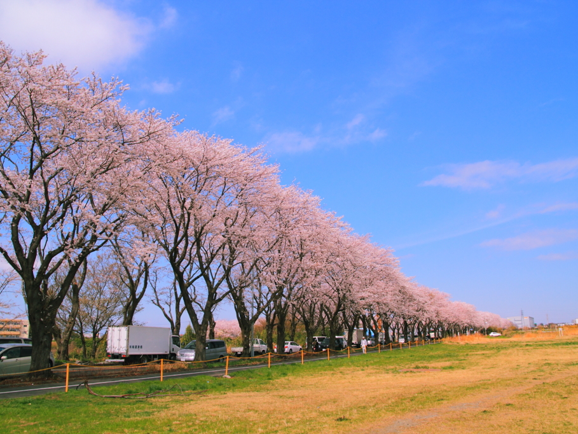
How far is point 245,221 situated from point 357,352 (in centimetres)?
2374

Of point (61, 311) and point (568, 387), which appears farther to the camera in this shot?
point (61, 311)

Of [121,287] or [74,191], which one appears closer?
[74,191]

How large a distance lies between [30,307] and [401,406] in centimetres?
1419

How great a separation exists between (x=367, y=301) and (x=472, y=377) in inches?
1122

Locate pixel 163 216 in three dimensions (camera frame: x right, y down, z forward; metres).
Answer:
(-7.18, -0.02, 25.88)

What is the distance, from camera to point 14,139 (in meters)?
17.3

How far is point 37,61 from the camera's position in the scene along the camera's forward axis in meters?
16.7

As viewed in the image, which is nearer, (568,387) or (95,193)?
(568,387)

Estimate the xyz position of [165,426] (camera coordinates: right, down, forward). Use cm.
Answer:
(-249, 421, 912)

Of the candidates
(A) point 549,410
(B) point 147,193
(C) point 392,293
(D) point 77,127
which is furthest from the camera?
(C) point 392,293

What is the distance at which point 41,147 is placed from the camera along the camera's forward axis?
17057 mm

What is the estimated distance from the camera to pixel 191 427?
356 inches

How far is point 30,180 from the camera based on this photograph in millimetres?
16722

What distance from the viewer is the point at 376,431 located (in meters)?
8.25

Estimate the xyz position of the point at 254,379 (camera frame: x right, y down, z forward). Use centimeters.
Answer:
(-144, 677, 1892)

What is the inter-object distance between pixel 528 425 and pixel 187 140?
22.0 meters

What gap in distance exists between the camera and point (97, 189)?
18874 millimetres

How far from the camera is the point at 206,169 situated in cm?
2522

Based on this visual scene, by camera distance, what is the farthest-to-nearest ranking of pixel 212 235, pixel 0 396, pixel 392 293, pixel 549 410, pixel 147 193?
pixel 392 293
pixel 212 235
pixel 147 193
pixel 0 396
pixel 549 410

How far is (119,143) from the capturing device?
19.3 m

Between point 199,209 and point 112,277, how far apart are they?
20701 mm

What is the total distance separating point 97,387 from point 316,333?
6053 cm
